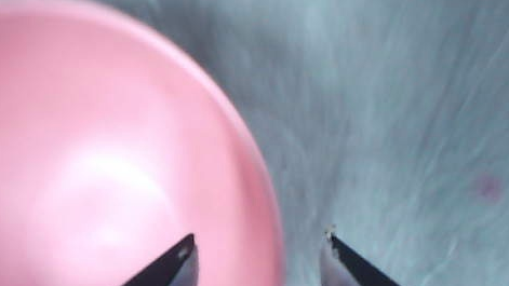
Estimate the sideways and vertical offset of the red bowl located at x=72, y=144 from the gripper's line of sight. (in millimetres)
Answer:
left 77 / up 4
Going 60 mm along the direction the fingers point: short of the red bowl still?
Answer:
yes
